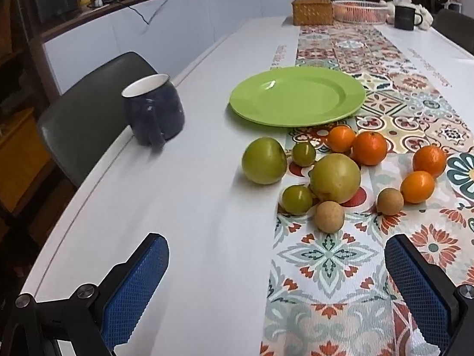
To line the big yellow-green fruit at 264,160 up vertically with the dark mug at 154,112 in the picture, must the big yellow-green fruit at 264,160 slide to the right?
no
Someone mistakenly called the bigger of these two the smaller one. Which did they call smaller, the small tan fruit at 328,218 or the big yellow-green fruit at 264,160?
the big yellow-green fruit
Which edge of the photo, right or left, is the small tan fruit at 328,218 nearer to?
right
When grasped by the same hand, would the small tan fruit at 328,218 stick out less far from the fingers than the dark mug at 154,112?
yes
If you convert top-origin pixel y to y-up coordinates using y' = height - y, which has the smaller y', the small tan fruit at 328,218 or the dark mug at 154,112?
the small tan fruit
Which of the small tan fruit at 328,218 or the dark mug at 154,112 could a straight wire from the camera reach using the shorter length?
the small tan fruit
